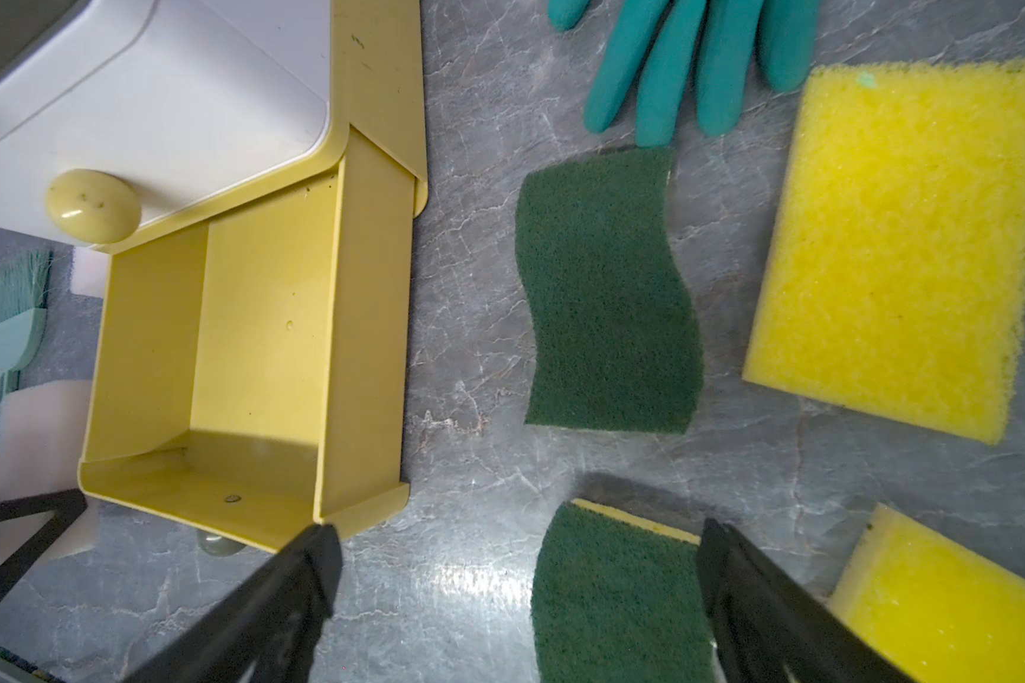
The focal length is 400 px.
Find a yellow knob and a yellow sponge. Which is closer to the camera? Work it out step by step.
Yellow knob: pixel (91, 202), depth ≈ 16.0 cm
Yellow sponge: pixel (887, 330), depth ≈ 13.3 cm
Depths: 13.3 < 16.0
Answer: yellow sponge
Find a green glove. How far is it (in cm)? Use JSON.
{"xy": [769, 10], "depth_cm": 16.2}
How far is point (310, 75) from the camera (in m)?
0.159
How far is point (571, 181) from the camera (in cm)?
18.0
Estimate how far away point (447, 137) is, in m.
0.239
